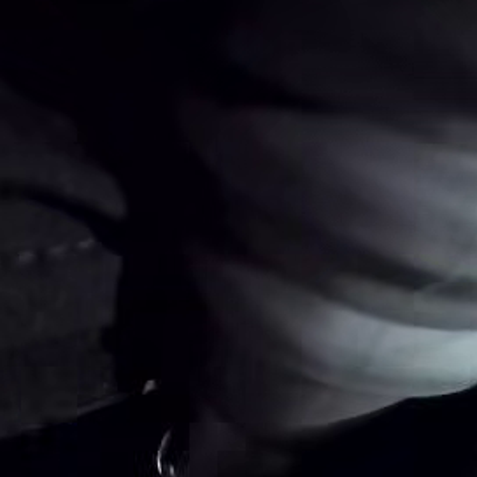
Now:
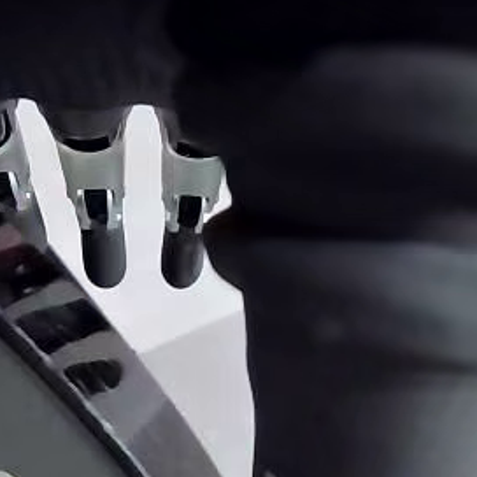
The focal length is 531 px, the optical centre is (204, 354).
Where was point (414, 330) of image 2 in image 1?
moved
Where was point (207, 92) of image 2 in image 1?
on the gripper
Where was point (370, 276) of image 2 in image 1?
moved
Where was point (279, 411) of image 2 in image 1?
on the gripper
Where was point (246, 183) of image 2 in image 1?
on the gripper
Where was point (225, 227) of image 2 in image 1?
on the gripper
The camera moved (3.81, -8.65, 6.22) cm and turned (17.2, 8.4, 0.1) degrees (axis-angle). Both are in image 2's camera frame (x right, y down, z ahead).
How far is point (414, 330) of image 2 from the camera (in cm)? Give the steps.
Match in image 1: it moved, so can't triangulate
Depth ≈ 5.9 cm
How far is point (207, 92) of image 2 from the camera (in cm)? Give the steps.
Match in image 1: it moves with the camera, so can't triangulate
Depth ≈ 5.7 cm
